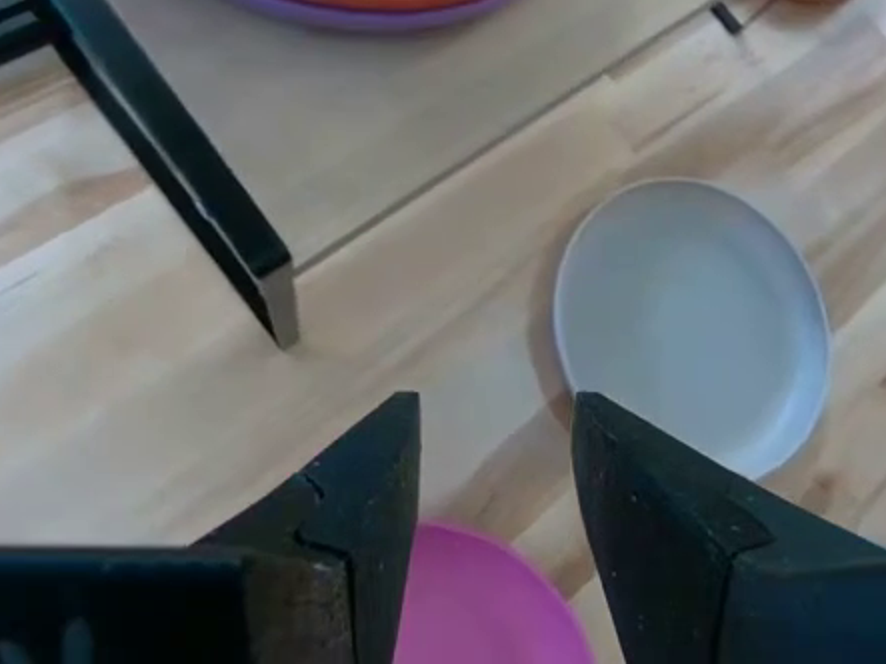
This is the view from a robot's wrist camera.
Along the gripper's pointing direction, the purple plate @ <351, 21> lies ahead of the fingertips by 12.8 centimetres.
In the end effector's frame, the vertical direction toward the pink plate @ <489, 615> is down.
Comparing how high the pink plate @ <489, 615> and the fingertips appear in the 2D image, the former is lower.
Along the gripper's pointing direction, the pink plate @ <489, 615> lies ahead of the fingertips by 15.9 centimetres.
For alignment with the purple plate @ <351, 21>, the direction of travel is left.
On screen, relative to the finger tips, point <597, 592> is lower.
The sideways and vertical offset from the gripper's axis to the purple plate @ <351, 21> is 4.1 centimetres left and 7.2 centimetres up.
